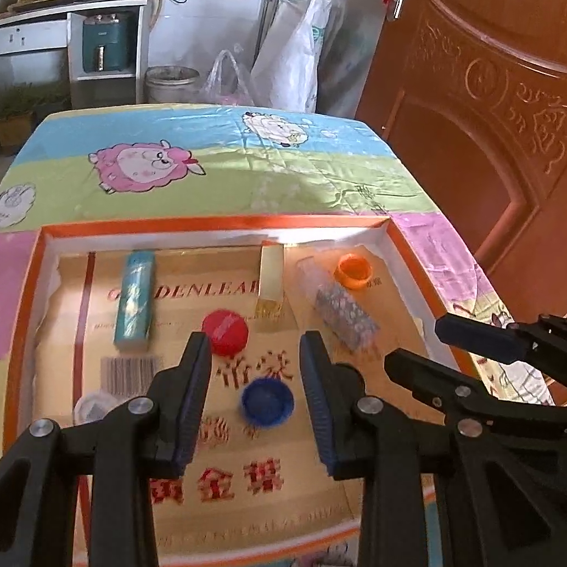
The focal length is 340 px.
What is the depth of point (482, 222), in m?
0.57
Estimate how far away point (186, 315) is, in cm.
22.4
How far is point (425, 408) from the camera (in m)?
0.20
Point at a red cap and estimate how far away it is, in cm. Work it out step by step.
Position in the image: (226, 330)
Endpoints: (216, 310), (236, 353)
Apparent size = sqrt((236 - 216)**2 + (353 - 310)**2) = 47 px
True size ~ 3.1 cm
Distance = focal length * true size / apparent size = 340 * 3.1 / 47 = 22.4 cm
